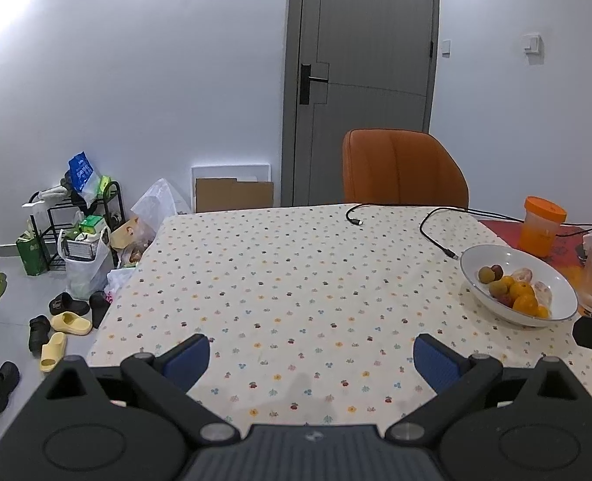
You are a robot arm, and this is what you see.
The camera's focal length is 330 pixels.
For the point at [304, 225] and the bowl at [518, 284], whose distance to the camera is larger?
The point at [304, 225]
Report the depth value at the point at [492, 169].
1.263 metres
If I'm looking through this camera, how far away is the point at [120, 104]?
1.552 metres
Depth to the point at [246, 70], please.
1.583 metres
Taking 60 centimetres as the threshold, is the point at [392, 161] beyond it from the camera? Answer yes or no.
Yes
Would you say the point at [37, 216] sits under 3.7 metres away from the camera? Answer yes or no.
Yes
